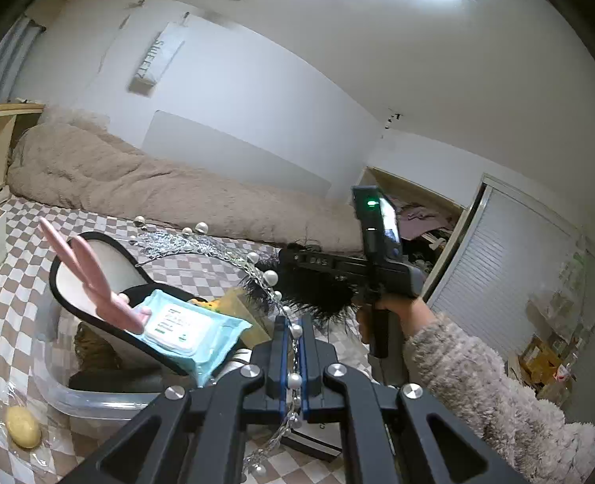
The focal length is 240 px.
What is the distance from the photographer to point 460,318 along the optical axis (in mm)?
1074

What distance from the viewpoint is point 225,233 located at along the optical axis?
3.156 ft

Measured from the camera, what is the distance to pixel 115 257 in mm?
242

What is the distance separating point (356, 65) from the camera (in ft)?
3.07

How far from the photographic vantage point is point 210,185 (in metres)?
0.98

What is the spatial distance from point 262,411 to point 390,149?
1.78 meters

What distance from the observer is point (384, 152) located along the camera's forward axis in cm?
159.0

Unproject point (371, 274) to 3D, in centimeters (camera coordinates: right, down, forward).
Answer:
(7.0, 3.0, 22.4)

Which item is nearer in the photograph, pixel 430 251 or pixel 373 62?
pixel 373 62

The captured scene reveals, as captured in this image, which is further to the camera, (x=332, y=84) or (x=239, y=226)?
(x=332, y=84)

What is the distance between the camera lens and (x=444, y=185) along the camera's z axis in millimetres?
1229

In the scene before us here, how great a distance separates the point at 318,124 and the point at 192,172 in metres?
0.81

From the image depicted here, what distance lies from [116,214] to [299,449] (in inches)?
34.27

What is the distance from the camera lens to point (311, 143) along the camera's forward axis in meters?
1.38

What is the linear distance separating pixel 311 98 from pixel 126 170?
1.04m

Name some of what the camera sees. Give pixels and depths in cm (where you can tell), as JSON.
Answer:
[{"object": "silver pearl tiara", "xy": [199, 247]}, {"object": "blue wipes pack", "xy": [187, 330], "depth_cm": 24.4}, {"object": "clear plastic container", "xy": [56, 389]}, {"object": "flat black-edged box", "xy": [317, 445], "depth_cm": 27.3}, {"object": "wrapped yellow ball", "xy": [23, 427]}, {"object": "black-rimmed mirror", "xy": [121, 270]}]

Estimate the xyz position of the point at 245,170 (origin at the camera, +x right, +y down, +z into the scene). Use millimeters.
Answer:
(-277, -387, 1248)

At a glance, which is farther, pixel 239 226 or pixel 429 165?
pixel 429 165
